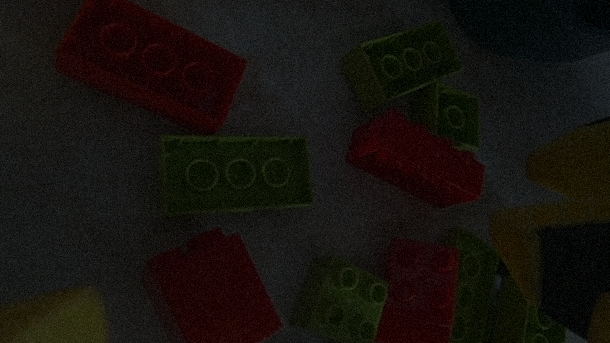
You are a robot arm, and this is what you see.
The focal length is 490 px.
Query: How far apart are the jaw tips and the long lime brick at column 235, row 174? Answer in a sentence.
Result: The distance from the fingertips to the long lime brick at column 235, row 174 is 120 mm.
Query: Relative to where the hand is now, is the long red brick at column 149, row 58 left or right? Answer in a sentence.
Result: To center on the long red brick at column 149, row 58, the arm must translate left.
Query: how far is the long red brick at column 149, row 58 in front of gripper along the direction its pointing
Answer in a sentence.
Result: Projected onto the approach axis, the distance from the fingertips to the long red brick at column 149, row 58 comes to 113 mm.
